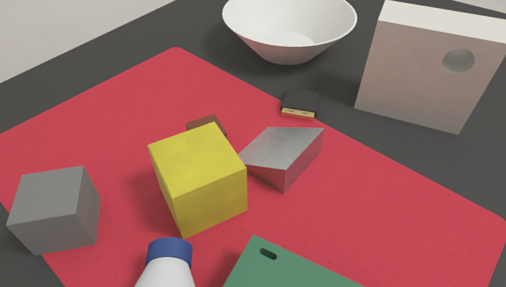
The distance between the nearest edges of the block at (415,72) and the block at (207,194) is 16.3 centimetres.
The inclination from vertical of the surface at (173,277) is 58 degrees.
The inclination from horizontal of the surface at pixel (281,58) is 50 degrees.
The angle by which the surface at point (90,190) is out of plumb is 0 degrees.
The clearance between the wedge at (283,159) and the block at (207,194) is 1.0 centimetres.
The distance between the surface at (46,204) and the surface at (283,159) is 17.6 centimetres.
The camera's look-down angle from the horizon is 46 degrees.
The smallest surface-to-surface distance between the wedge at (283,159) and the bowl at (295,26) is 9.0 centimetres.
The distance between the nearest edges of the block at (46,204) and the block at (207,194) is 4.9 centimetres.
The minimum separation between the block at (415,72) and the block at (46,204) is 26.6 centimetres.
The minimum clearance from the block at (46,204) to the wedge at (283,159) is 11.4 centimetres.
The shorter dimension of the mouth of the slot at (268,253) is 0.5 centimetres.
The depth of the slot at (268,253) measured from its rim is 0.8 centimetres.
